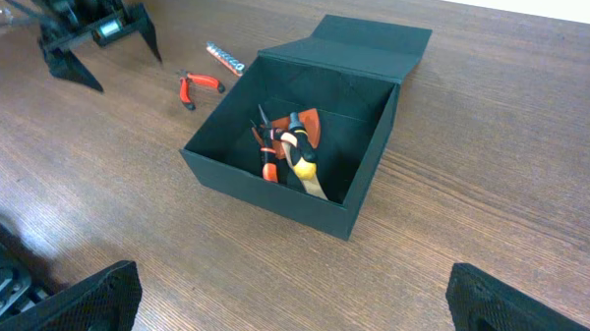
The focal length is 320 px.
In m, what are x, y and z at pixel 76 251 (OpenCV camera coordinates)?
(-0.273, 0.108, 0.394)

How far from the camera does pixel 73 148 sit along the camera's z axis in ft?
1.634

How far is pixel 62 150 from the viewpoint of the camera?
1.634 feet

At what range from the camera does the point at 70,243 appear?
40.2cm

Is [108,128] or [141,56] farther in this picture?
[141,56]

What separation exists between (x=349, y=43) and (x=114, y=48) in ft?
1.579

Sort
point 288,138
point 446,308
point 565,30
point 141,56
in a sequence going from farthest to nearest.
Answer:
point 141,56
point 565,30
point 288,138
point 446,308

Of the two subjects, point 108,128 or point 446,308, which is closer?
point 446,308

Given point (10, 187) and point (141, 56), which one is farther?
point (141, 56)

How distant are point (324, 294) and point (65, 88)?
601 mm

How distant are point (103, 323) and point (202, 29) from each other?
2.202ft

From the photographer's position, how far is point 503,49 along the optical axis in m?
0.511

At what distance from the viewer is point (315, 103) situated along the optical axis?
471 mm

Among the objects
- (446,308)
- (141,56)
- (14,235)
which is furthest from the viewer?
(141,56)

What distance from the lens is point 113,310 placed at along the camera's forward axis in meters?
0.082

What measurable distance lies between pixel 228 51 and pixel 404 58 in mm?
316

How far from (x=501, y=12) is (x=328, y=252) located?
54.5 cm

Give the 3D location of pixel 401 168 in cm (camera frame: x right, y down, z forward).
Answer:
(13.6, 0.4, 40.6)

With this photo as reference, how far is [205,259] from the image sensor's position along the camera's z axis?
368 mm

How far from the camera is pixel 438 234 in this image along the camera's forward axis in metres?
0.353

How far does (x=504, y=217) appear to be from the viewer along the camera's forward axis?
0.354 meters

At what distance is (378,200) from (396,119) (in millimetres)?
136

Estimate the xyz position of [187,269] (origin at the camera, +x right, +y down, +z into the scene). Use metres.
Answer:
(-0.123, 0.119, 0.364)
